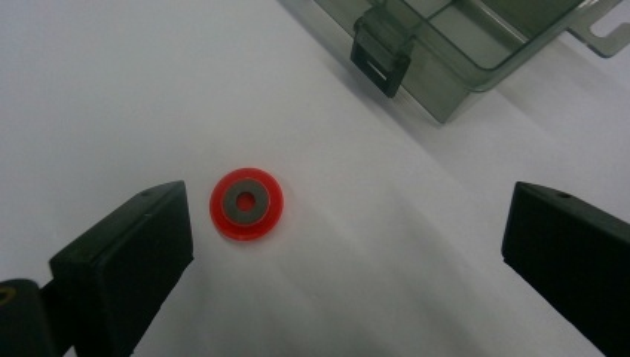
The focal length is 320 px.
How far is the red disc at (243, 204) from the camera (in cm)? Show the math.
Actual size ≈ 2.9 cm
Edge pixels: (210, 204), (283, 204)
Apparent size = 283 − 210 = 73 px
Depth = focal length × actual size ÷ apparent size = 320 × 2.9 ÷ 73 = 12.7 cm
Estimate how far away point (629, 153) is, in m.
0.135
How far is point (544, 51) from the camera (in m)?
0.151
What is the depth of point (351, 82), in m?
0.150
